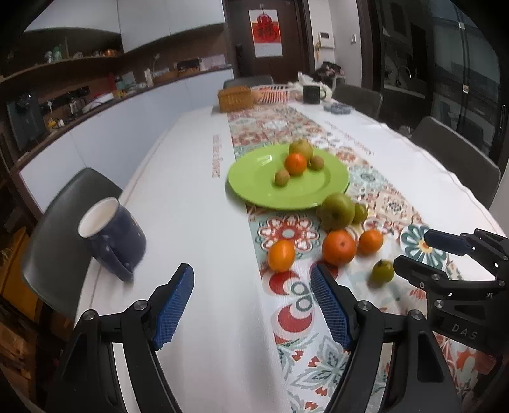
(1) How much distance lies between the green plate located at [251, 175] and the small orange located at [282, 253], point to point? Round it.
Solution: Approx. 20 cm.
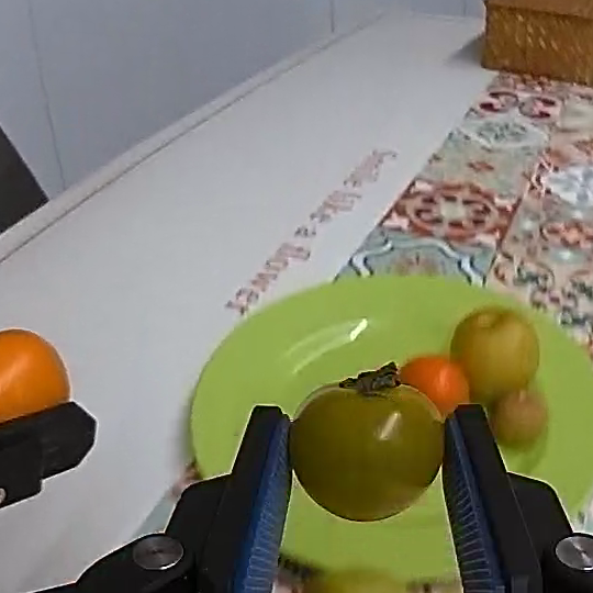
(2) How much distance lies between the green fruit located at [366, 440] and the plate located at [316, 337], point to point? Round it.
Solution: Approx. 29 cm.
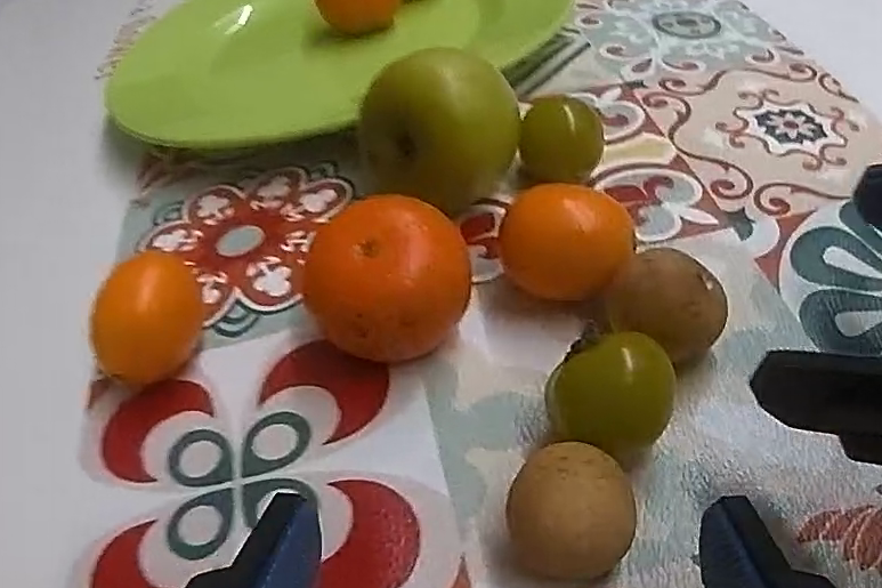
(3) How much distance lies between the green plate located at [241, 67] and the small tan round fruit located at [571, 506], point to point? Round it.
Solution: Approx. 26 cm.
